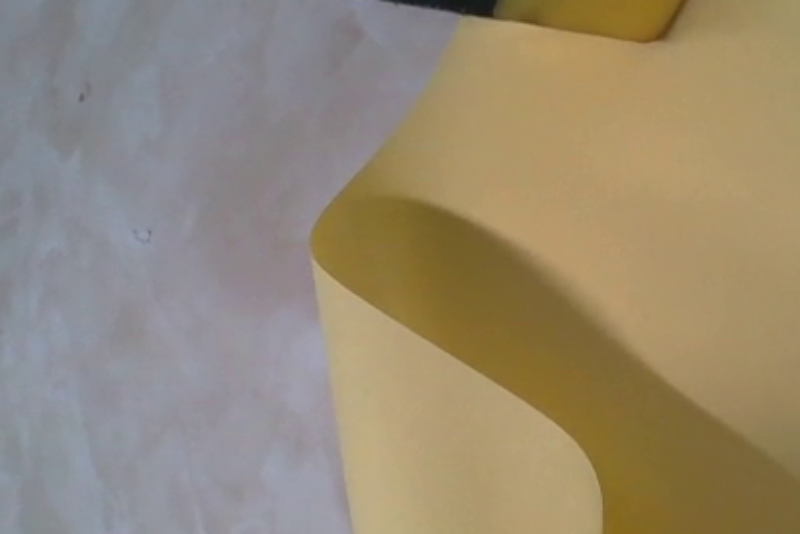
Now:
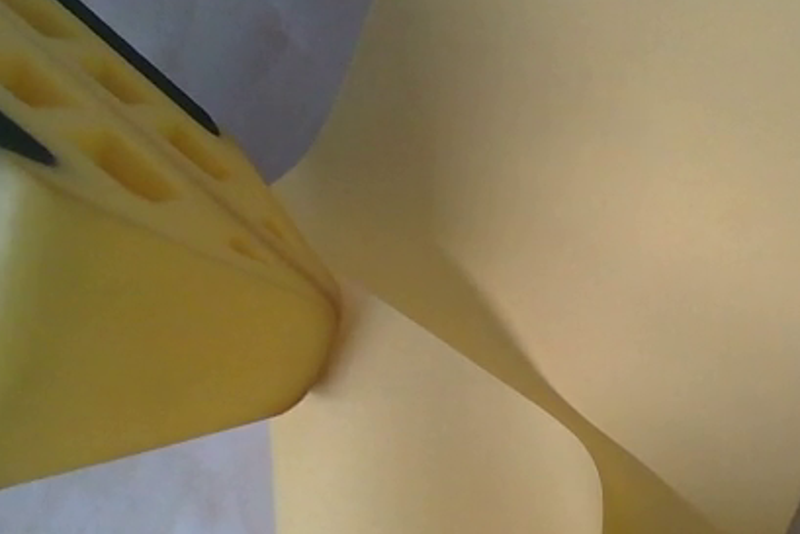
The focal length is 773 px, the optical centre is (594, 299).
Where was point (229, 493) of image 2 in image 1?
[314, 432]
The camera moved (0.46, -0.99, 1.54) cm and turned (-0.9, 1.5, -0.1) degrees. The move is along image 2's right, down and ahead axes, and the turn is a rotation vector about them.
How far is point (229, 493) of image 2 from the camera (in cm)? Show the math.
In image 1: (314, 432)
Lens distortion: small
With the camera's turn undone = (314, 432) rotated by (0.9, -1.5, 0.1) degrees = (291, 420)
Shift in y = 420 - 493 = -73 px
Pixels from centre = 420 - 299 = 121 px
Depth = (focal length * move down - pixels from centre * move ahead) / shift = (773 * (-0.99) - 121 * 1.54) / (-73) = (-765.27 - 186.34) / (-73) = -951.61 / (-73) = 13.0 cm
